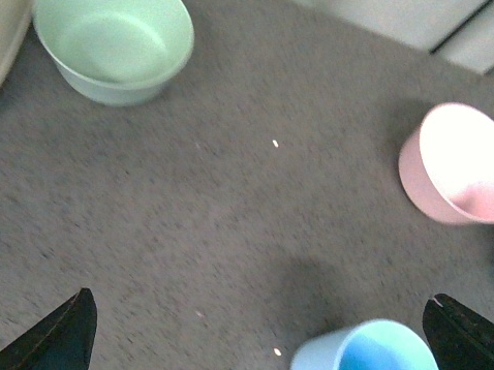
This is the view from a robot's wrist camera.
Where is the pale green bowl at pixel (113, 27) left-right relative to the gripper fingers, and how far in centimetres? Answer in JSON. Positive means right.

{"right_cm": -10.3}

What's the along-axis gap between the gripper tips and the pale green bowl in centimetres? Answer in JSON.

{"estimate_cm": 32.4}

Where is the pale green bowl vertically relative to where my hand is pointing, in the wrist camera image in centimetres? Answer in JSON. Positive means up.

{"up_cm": 3.5}

